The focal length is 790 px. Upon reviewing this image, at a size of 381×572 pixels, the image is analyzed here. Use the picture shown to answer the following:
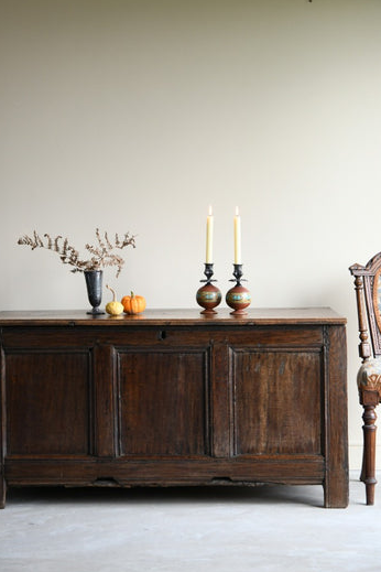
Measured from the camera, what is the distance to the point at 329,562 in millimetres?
2630

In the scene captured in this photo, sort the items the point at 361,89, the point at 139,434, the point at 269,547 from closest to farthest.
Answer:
the point at 269,547 → the point at 139,434 → the point at 361,89

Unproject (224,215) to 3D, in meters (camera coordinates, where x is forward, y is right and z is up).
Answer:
(3.89, 0.17, 0.35)

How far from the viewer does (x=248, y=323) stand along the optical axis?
3.22 m

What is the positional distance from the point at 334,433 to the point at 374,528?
16.2 inches

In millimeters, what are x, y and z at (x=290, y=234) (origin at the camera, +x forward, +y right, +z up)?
(3902, 494, 256)

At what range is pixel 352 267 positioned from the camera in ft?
11.8

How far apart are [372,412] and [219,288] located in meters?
1.00

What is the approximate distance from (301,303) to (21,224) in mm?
1447

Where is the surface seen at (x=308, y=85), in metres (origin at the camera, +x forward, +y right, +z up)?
(3.88, 0.59, 0.99)

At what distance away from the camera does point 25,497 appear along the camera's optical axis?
3445mm

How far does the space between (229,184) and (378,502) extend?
1.63 meters

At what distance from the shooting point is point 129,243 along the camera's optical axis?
364 centimetres

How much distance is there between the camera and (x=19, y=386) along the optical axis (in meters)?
3.29

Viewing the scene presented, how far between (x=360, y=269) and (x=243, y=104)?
1.01 metres

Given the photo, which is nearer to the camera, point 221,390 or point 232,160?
point 221,390

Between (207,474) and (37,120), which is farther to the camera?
(37,120)

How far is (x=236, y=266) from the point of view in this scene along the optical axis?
344cm

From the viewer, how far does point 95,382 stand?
3271mm

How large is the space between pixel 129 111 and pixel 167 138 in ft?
0.76

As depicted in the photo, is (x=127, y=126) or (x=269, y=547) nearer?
(x=269, y=547)

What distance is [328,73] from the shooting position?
153 inches

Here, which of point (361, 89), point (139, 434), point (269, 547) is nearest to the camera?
point (269, 547)
